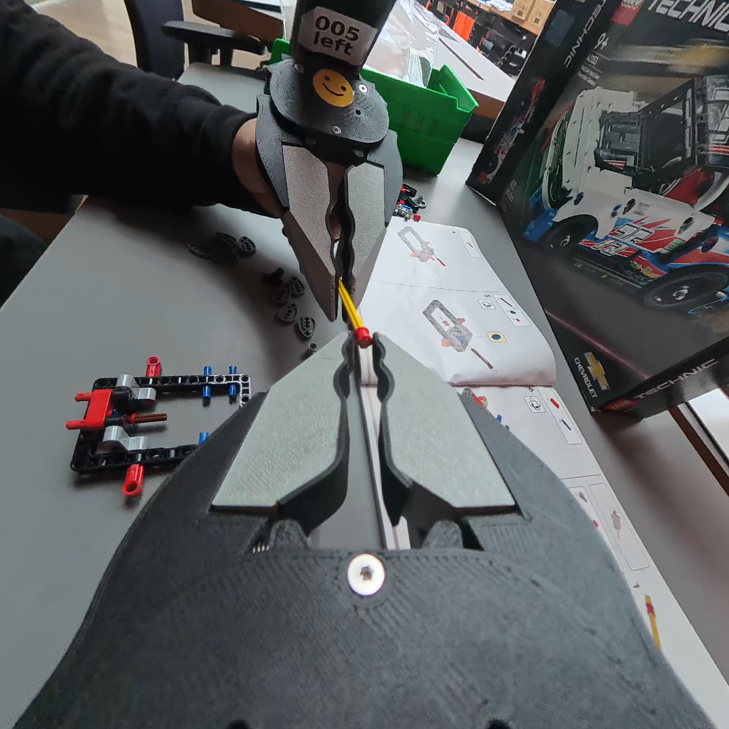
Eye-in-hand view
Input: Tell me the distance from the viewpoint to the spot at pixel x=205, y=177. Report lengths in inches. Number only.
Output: 10.1
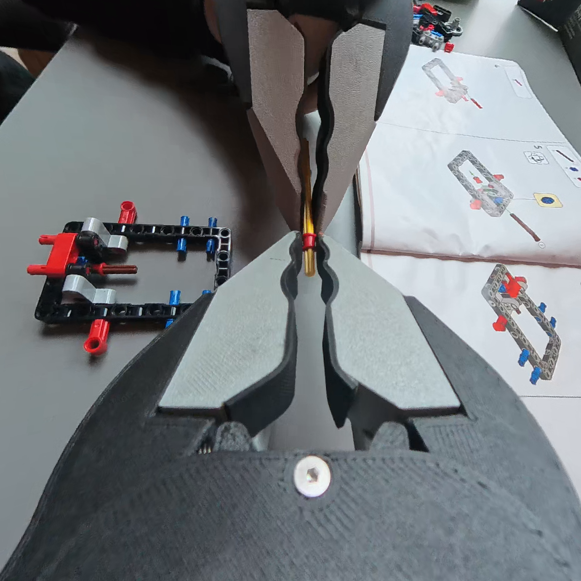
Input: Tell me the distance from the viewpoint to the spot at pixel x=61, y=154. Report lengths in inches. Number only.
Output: 8.1
